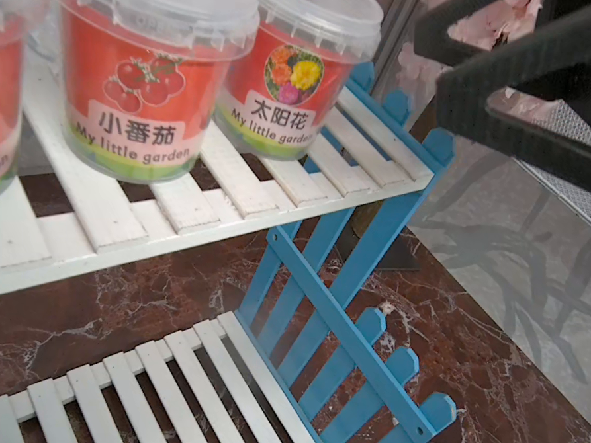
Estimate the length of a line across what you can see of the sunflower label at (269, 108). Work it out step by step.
Real size ~ 4.8 cm
Opposite edges: (250, 147), (302, 47)
Size in the image = sqrt((302 - 250)**2 + (147 - 47)**2) = 113 px
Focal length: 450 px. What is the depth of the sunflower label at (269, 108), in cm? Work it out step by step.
Depth = focal length * real size / size in the image = 450 * 4.8 / 113 = 19.1 cm
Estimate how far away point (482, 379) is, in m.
0.592
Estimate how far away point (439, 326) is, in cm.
62.8
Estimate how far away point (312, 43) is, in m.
0.175
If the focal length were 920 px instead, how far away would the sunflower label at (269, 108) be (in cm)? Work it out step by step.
Depth = focal length * real size / size in the image = 920 * 4.8 / 113 = 39.1 cm
